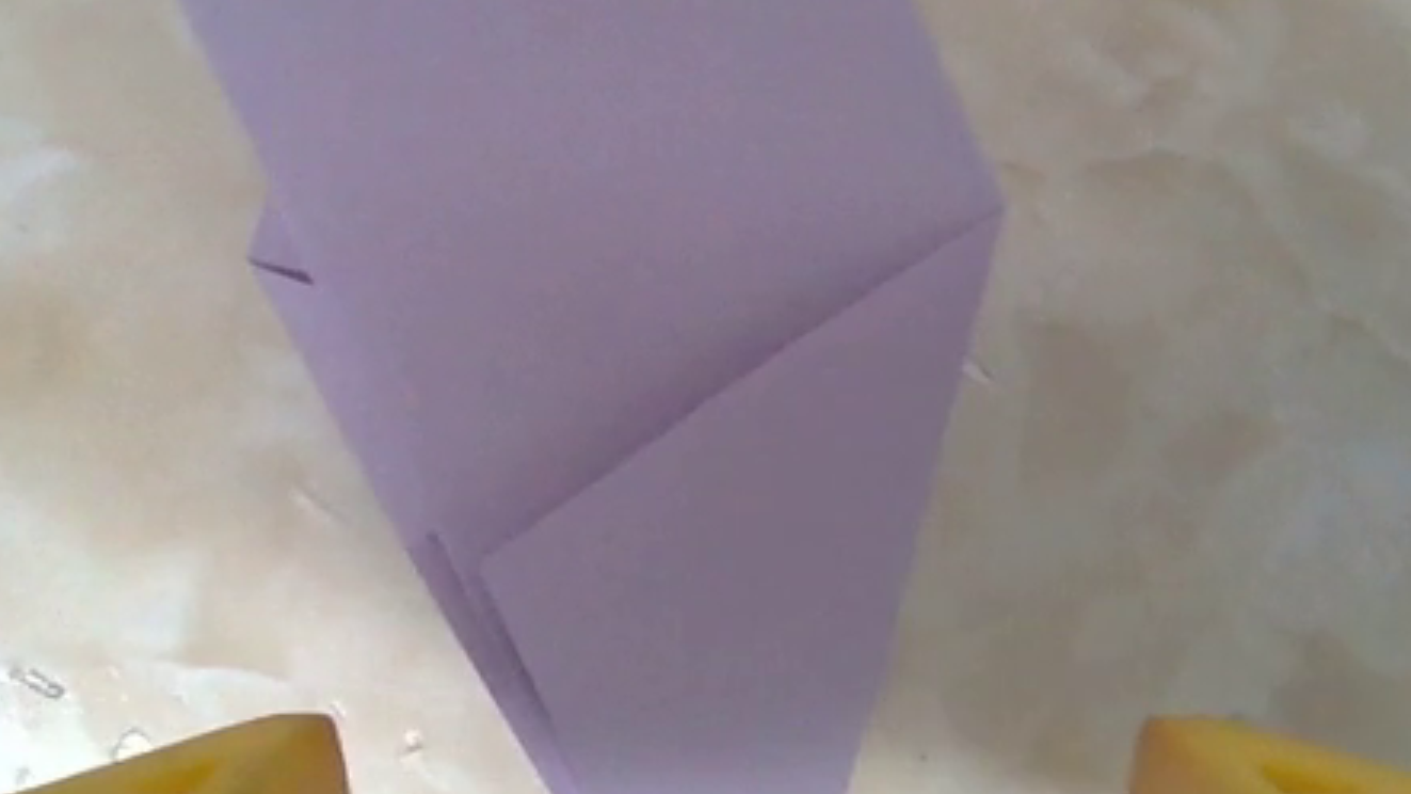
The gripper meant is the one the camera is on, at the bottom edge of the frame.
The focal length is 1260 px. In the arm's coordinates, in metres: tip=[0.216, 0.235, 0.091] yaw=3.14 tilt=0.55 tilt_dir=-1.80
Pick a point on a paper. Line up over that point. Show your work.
Paper: at (622, 244)
Going straight down, the gripper lands at: (653, 607)
Error right in the image ≈ -0.004 m
Error up in the image ≈ 0.051 m
Image right, in the arm's axes = (cos(yaw), sin(yaw)) = (cos(3.14), sin(3.14)) = (-1.000, 0.002)
Image up, in the arm's axes = (-sin(yaw), cos(yaw)) = (-0.002, -1.000)
Move = error right × image right + error up × image up = -0.004 × (-1.000, 0.002) + 0.051 × (-0.002, -1.000) = (0.004, -0.051) m
Goal = tip + move = (0.216, 0.235) + (0.004, -0.051) = (0.220, 0.184) m
Distance to move = √(0.004² + (-0.051)²) = 0.051 m
Already lined up (within 0.02 m)? 0.051 ≥ 0.02, so no
